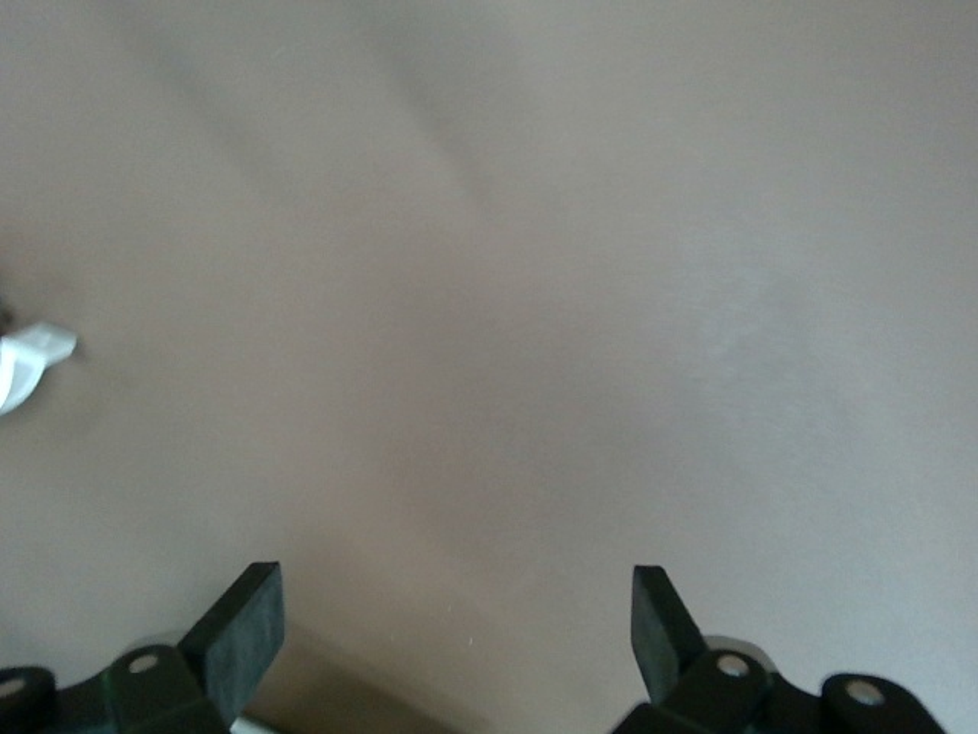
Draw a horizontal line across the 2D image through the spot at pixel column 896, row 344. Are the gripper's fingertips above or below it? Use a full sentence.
In the 2D image, the gripper's fingertips are below the spot at pixel column 896, row 344.

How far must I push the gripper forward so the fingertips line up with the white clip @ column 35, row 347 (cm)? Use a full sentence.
The fingertips would draw even with the white clip @ column 35, row 347 after a forward move of 16.9 cm.

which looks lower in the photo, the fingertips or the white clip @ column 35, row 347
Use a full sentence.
In the photo, the fingertips appear lower than the white clip @ column 35, row 347.

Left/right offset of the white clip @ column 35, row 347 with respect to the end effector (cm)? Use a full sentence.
For the fingers to line up with the white clip @ column 35, row 347, the hand should shift 24.6 cm to the left.

